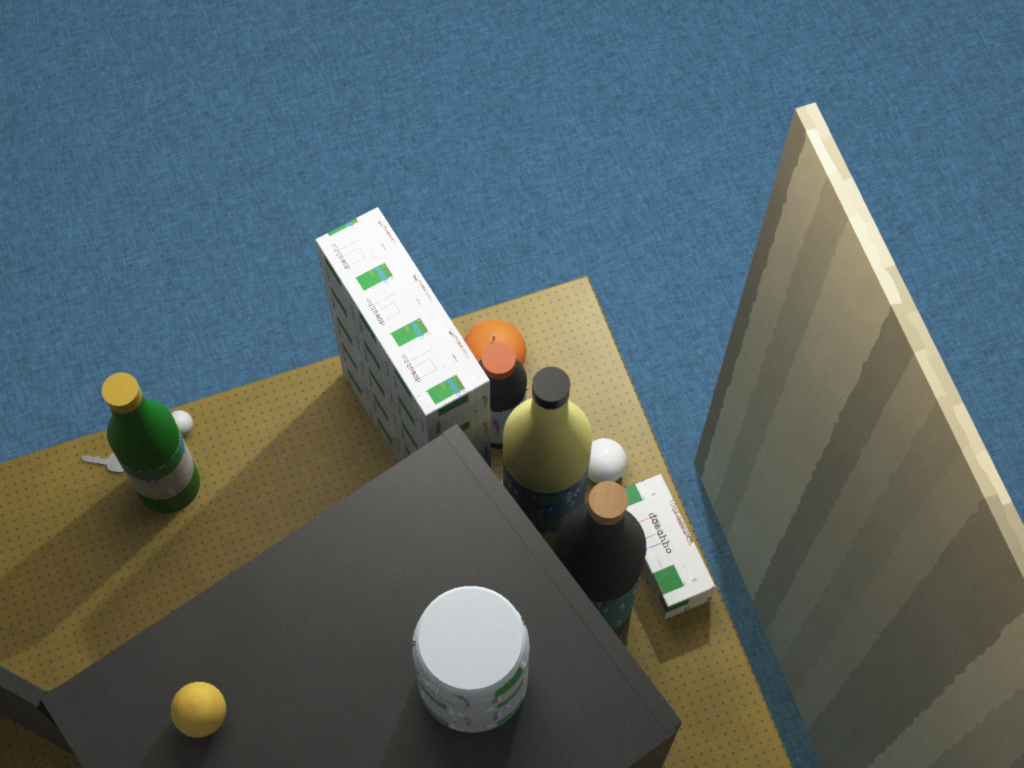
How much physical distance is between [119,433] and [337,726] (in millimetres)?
363

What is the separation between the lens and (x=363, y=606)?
1339mm

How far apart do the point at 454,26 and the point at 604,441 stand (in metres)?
1.274

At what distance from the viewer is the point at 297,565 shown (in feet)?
4.435

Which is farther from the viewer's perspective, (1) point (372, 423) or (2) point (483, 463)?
(1) point (372, 423)

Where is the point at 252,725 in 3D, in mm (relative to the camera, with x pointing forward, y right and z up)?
(1304, -191, -252)

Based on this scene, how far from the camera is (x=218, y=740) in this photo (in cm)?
129.9

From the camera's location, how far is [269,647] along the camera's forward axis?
132.7 centimetres

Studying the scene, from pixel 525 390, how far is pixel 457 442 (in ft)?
0.729

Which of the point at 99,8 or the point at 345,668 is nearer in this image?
the point at 345,668

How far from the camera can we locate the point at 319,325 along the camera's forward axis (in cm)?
255.6

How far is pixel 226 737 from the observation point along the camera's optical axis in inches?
51.18

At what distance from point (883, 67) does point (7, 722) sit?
173.2cm

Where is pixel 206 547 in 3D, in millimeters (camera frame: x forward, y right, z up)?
(1651, -285, -153)

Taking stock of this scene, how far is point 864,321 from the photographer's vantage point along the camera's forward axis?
1622 millimetres

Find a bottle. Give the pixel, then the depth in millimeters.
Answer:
(604, 552), 1412 millimeters

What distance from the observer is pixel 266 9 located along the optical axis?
2768mm

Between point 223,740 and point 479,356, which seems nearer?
point 223,740
